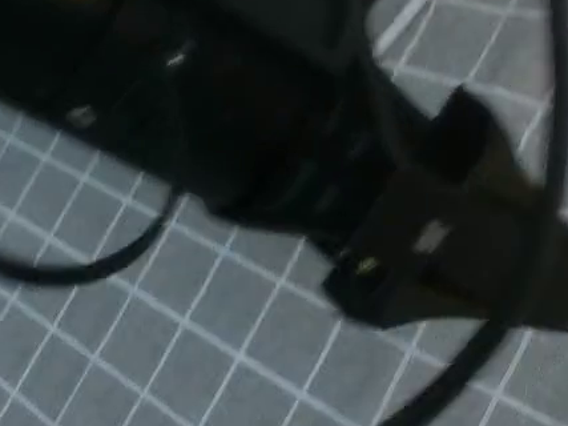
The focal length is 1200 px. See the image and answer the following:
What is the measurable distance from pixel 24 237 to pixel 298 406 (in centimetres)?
27.9

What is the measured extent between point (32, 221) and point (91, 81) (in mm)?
515

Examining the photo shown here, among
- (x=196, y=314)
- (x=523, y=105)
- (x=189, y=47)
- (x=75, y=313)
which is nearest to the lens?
(x=189, y=47)

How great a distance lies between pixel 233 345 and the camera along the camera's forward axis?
597 mm

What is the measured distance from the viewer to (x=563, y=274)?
0.943ft

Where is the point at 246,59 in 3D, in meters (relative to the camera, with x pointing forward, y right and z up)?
(0.274, -0.008, 0.035)

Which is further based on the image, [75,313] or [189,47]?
[75,313]

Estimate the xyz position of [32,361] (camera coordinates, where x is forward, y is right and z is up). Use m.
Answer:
(0.702, -0.141, -0.084)

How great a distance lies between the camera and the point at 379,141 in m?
0.273

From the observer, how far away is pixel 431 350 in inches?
20.10

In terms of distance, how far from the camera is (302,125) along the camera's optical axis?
0.279 meters

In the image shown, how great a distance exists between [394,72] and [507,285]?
334 millimetres

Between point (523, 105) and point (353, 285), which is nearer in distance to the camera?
point (353, 285)

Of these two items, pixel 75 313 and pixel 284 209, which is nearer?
pixel 284 209

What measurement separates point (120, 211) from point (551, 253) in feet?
1.495

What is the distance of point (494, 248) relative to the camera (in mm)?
277

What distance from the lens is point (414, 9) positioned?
60.8 cm

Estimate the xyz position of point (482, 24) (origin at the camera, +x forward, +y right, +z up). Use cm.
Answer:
(57.4, 9.5, 9.1)

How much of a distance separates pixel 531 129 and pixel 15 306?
35.4 centimetres

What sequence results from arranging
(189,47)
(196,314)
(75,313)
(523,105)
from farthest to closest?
1. (75,313)
2. (196,314)
3. (523,105)
4. (189,47)

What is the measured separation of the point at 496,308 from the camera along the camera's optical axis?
0.919 ft

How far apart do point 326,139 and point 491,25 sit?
1.027 ft

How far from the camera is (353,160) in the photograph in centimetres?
27.5
